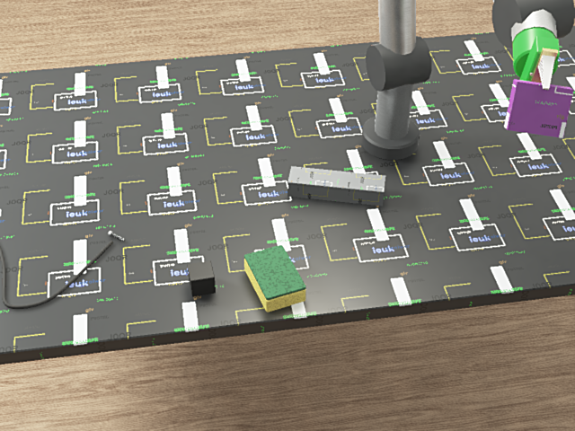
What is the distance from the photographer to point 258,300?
1.53m

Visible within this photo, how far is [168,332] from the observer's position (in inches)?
58.34

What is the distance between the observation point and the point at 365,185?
169.9 centimetres

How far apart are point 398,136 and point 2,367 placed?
111.8 centimetres

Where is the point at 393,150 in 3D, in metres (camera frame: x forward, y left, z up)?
(1.789, -0.208, 0.127)

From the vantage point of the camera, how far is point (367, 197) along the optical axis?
1700 mm

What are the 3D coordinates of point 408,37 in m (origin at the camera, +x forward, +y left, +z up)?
(1.667, -0.220, 0.325)

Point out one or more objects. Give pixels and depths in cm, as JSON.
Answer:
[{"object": "sponge", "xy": [275, 277], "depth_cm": 152.4}]

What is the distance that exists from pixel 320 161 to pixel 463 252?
0.35 meters

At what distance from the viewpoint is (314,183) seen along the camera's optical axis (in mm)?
1701

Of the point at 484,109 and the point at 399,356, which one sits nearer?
the point at 484,109

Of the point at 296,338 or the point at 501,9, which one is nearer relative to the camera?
the point at 501,9

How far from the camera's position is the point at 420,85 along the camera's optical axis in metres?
2.00

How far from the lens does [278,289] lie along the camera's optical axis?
59.24 inches

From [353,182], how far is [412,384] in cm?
68.3

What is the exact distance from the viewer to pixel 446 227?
167.0 centimetres

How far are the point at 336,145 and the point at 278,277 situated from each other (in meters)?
0.42
